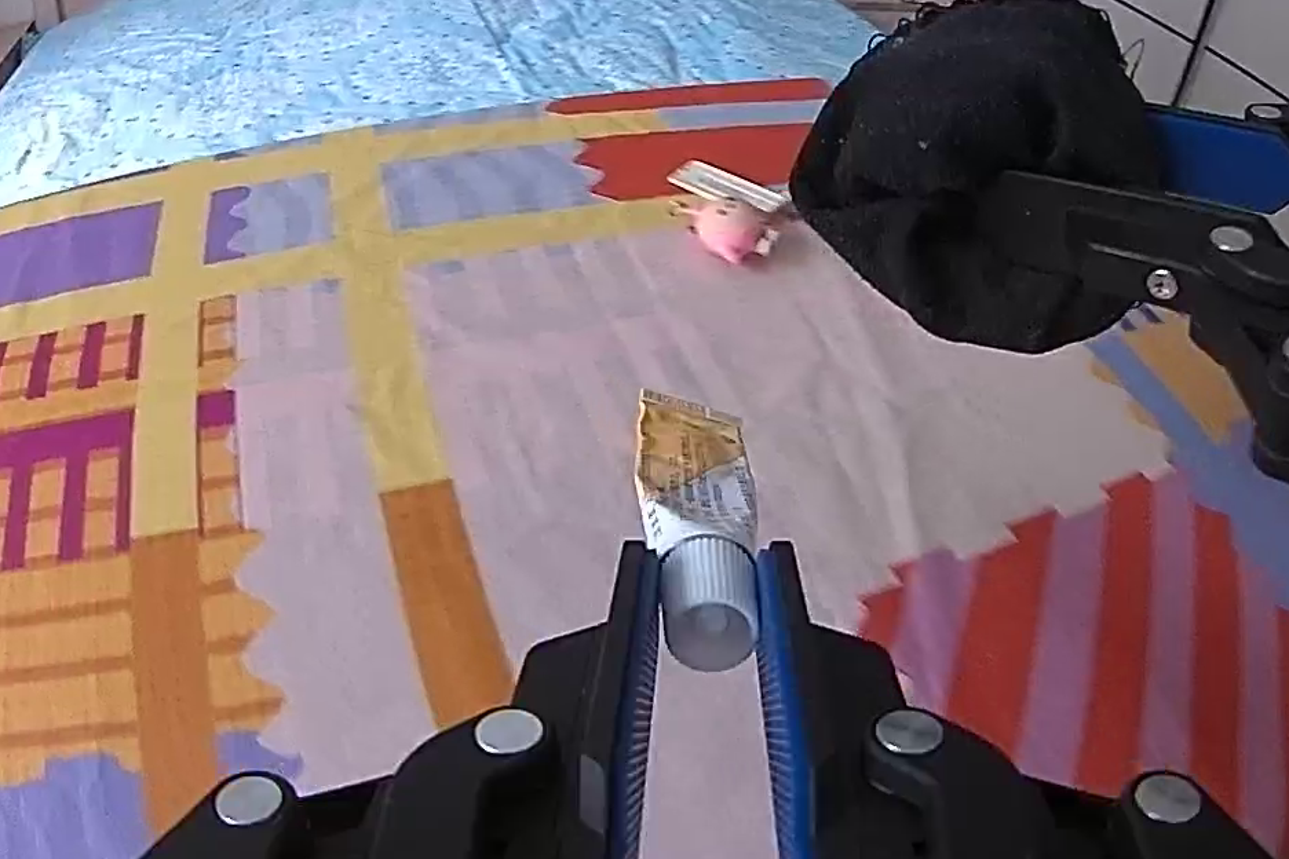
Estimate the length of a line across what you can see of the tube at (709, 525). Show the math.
Real span ≈ 1.7 cm
Endpoints: (646, 536), (755, 518)
Apparent span = √((755 − 646)² + (536 − 518)²) = 110 px
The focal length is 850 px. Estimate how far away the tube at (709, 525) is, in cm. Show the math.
Depth = focal length × real span / apparent span = 850 × 1.7 / 110 = 13.1 cm
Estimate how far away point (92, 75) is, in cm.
104.7
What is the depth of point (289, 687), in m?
0.207
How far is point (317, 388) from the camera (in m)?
0.288
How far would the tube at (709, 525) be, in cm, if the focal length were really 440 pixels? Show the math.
Depth = focal length × real span / apparent span = 440 × 1.7 / 110 = 6.8 cm
